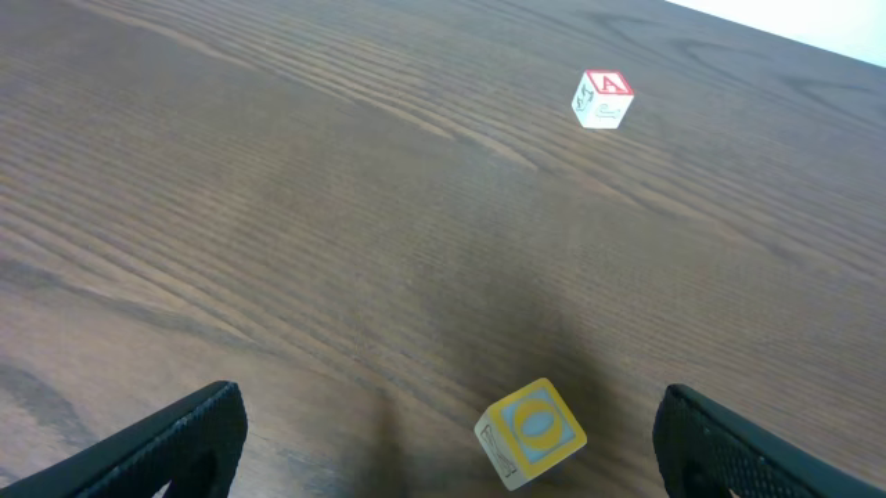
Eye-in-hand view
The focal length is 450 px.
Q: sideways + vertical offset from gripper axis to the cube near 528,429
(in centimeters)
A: 3 right, 6 down
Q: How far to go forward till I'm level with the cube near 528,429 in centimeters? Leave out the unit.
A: 5
